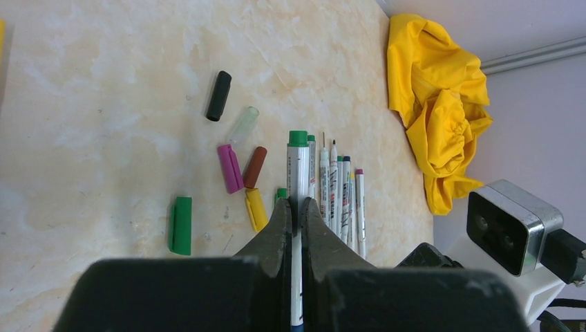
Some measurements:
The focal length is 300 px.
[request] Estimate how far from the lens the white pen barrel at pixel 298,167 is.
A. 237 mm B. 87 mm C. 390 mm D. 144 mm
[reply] D. 144 mm
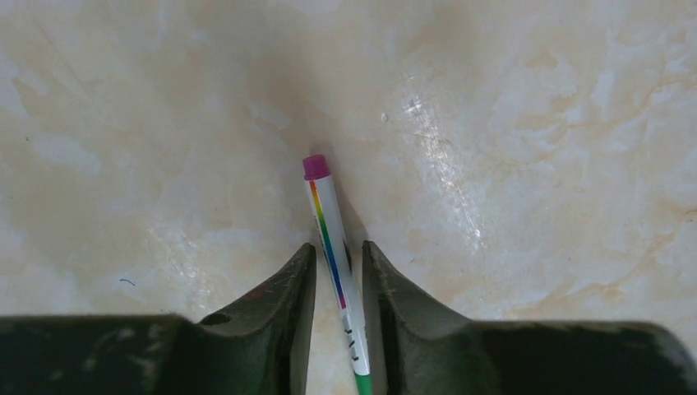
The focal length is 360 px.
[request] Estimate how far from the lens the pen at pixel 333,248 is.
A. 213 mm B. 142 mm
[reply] B. 142 mm
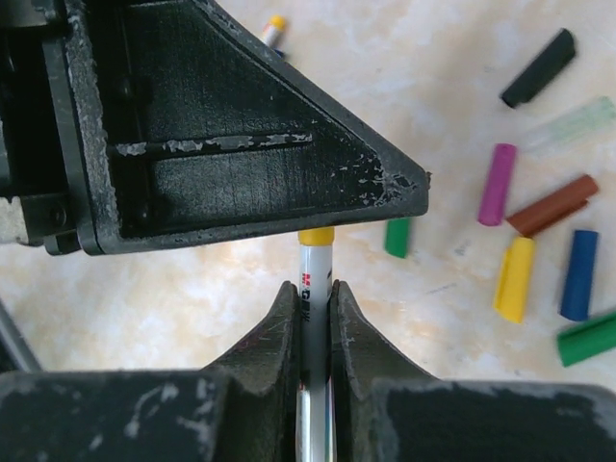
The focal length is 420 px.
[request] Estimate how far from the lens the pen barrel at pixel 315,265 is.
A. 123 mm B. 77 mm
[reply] A. 123 mm
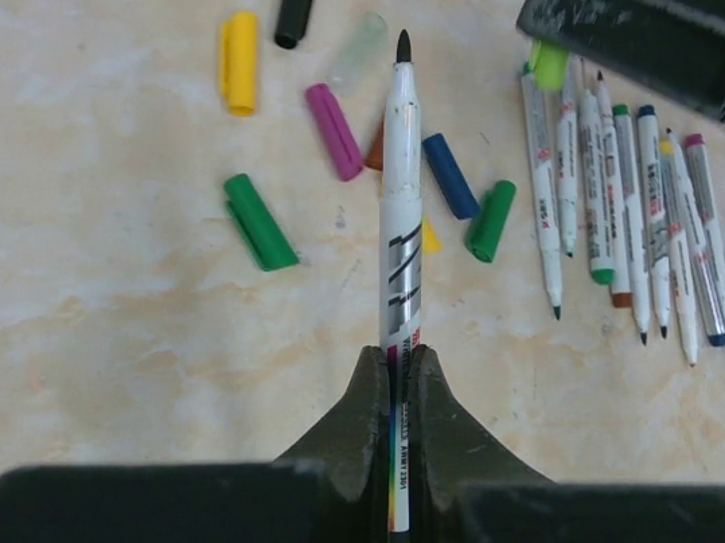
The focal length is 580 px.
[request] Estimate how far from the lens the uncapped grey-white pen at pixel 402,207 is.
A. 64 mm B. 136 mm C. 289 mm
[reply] B. 136 mm
